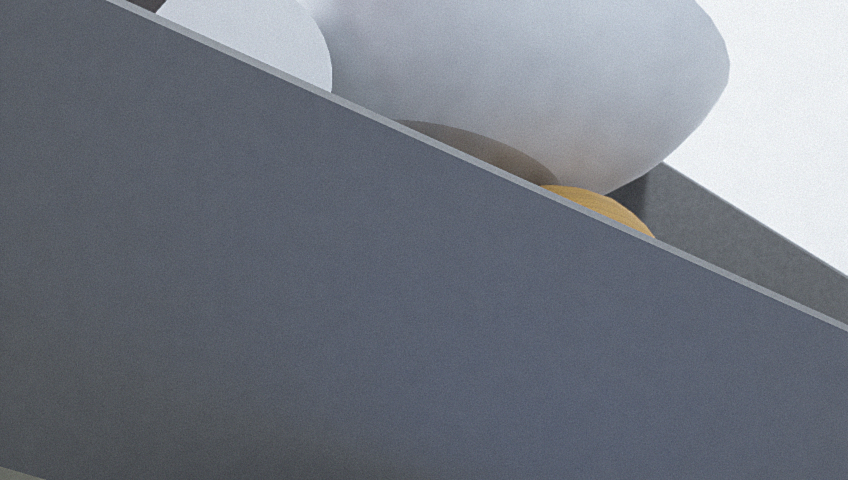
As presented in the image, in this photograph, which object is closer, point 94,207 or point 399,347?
point 94,207

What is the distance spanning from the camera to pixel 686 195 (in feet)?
1.466

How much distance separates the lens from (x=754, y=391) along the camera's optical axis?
0.221m

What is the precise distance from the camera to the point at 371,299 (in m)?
0.196

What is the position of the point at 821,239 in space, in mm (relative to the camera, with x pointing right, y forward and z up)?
(1050, 3146, 1)

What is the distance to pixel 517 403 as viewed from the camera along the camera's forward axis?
0.686ft

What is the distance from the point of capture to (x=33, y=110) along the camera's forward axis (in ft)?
0.567

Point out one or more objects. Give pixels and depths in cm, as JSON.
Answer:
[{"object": "bowl", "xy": [534, 78], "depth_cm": 29.1}]

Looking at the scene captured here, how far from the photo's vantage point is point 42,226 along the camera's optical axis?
0.179m

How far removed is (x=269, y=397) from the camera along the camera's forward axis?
19.7cm

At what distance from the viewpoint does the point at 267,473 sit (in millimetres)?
202

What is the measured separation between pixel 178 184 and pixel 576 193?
0.146 metres

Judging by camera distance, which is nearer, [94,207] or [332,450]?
[94,207]

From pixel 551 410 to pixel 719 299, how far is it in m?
0.036

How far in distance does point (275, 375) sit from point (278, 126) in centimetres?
4.2

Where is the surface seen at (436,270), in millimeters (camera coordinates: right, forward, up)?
(2, 197, -5)

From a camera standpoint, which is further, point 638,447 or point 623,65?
point 623,65

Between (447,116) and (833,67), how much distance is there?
2.958 metres
